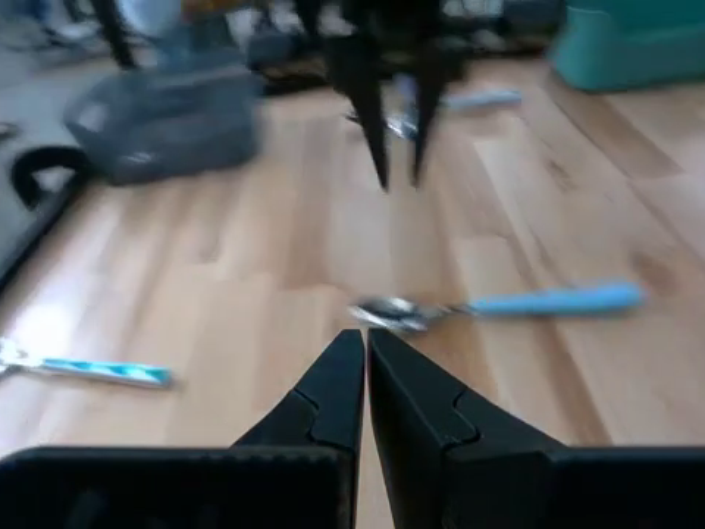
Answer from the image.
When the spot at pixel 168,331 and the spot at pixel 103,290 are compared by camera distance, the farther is the spot at pixel 103,290.
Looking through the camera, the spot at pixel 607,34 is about 17.0 inches away.
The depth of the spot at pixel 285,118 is 22.3 inches.
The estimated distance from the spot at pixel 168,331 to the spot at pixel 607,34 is 17.5 inches.
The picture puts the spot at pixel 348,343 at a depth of 3.8 inches.
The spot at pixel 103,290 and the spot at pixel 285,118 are 11.9 inches apart.
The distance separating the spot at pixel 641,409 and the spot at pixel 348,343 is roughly 7.7 inches.
